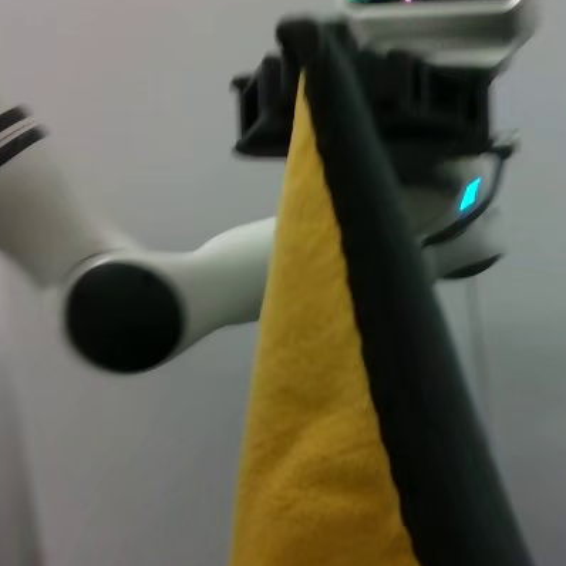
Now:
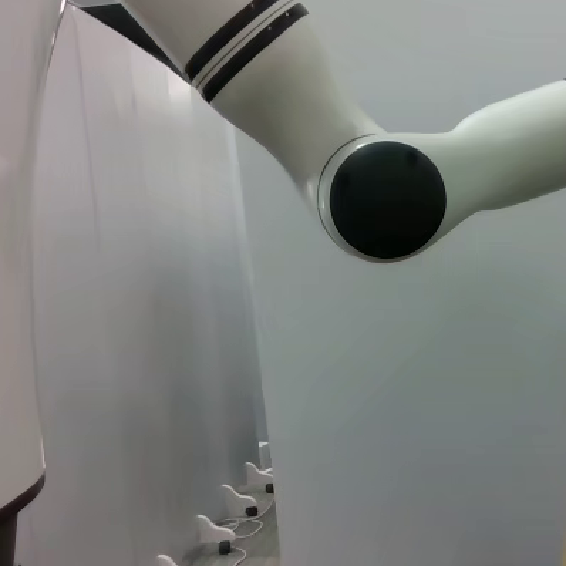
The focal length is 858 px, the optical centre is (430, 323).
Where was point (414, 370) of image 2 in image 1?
[198, 469]
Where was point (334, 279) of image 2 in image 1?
[110, 381]
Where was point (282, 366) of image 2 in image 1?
[54, 475]
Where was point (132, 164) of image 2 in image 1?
out of view
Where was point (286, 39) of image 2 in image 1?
[21, 160]
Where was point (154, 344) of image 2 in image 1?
out of view
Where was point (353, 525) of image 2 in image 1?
out of view
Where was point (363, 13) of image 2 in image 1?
[132, 119]
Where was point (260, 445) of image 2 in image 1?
[58, 558]
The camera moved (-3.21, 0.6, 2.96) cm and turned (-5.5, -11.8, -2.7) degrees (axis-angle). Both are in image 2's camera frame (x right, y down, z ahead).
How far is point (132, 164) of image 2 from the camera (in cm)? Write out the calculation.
In image 1: out of view, so can't triangulate
Estimated depth ~ 276.3 cm
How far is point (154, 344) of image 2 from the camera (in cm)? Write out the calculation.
In image 1: out of view, so can't triangulate
Estimated depth ~ 282.2 cm
